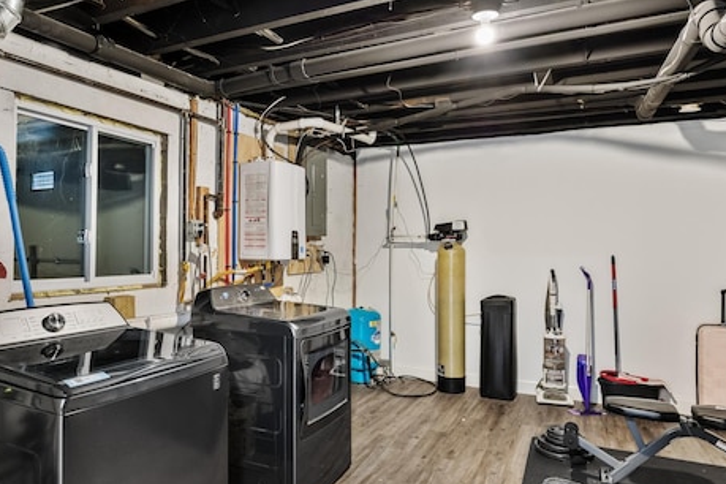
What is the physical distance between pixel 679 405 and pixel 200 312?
421cm

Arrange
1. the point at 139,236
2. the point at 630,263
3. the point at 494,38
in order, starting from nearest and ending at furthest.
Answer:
the point at 494,38 < the point at 139,236 < the point at 630,263

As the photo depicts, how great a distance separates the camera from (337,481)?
9.83 feet

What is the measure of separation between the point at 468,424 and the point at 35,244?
339 centimetres

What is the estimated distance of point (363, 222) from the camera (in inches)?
225

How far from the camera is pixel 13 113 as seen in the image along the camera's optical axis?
230 centimetres

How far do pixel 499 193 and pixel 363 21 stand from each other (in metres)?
2.81

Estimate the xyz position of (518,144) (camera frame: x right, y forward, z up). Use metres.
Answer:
(1.51, 5.09, 0.95)

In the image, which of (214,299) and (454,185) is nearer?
(214,299)

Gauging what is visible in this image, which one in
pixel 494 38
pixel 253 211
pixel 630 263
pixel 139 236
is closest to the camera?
pixel 494 38

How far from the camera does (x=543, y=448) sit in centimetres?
351

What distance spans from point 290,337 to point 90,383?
1256 millimetres

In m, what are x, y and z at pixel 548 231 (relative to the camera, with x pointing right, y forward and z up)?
(1.77, 5.00, 0.09)

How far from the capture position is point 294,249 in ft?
13.3

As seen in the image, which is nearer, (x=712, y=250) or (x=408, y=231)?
(x=712, y=250)

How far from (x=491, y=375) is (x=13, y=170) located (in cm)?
417

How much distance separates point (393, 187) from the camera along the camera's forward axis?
5578 mm

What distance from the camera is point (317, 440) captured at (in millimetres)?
2769

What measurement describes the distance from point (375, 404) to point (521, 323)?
5.55 ft

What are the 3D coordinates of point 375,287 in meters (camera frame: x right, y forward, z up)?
(0.13, 5.67, -0.52)

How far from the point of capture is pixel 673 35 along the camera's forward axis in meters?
2.95

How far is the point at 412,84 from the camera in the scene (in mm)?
3549

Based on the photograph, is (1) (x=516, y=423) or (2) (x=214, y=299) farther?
(1) (x=516, y=423)
